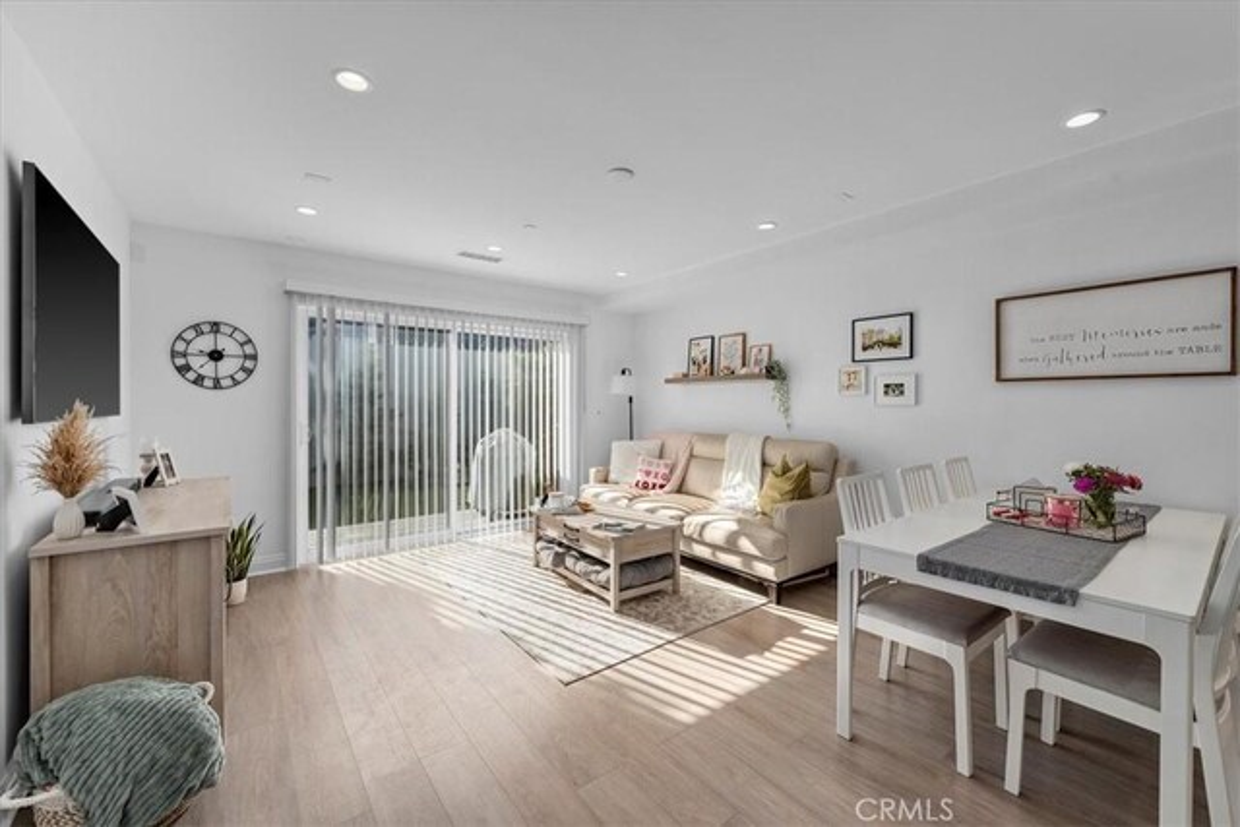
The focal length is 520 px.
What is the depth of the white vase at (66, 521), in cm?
176.9
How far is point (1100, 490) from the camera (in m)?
2.117
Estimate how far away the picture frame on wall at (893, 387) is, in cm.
390.6
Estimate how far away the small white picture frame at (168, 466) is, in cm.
298.4
